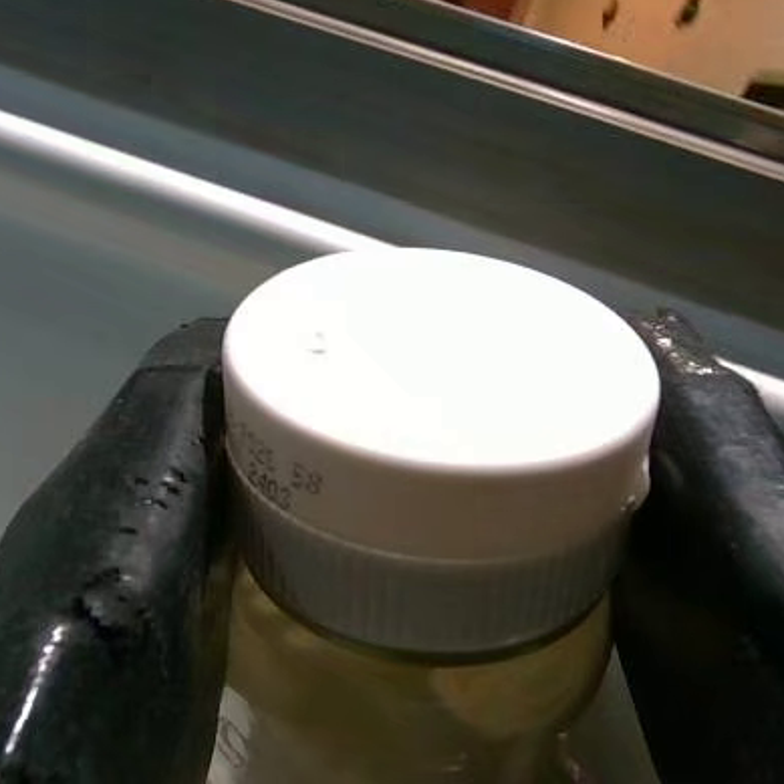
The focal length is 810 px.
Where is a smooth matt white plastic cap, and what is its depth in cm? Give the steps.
Position in the image: (440, 412)
Edges: (230, 448), (645, 448)
Span in pixels = 645 - 230 = 415 px
Actual span ≈ 3.4 cm
Depth = focal length × actual span / span in pixels = 810 × 3.4 / 415 = 6.6 cm
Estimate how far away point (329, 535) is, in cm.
6.2
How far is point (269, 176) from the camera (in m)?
0.155
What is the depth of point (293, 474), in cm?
6.3
